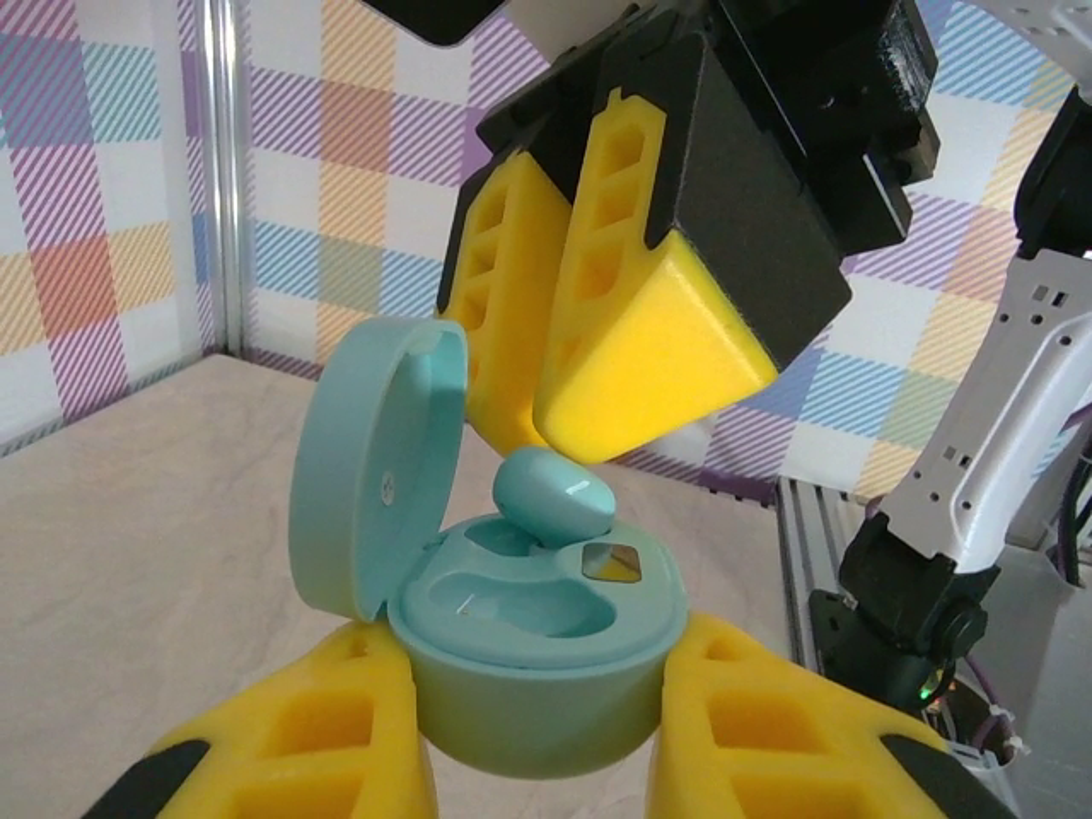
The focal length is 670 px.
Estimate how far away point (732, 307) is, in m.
0.10
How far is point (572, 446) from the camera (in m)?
0.11
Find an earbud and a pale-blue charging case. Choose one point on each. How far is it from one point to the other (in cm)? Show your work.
Earbud: pixel (543, 493), depth ≈ 10.1 cm
Pale-blue charging case: pixel (529, 647), depth ≈ 7.3 cm
Offset in the image plane ≈ 1.3 cm
Depth offset = 10.1 − 7.3 = 2.8 cm
Straight-line distance = √(offset in the image plane² + depth offset²) = √(1.3² + 2.8²) = 3.1 cm
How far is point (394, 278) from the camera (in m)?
0.83
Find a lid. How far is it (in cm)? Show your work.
Location: (381, 439)
Edges: (345, 615), (404, 320)
Span in pixels = √((404 − 345)² + (615 − 320)²) = 301 px
Actual span ≈ 3.5 cm
Distance from the camera = focal length × actual span ÷ span in pixels = 670 × 3.5 ÷ 301 = 7.8 cm
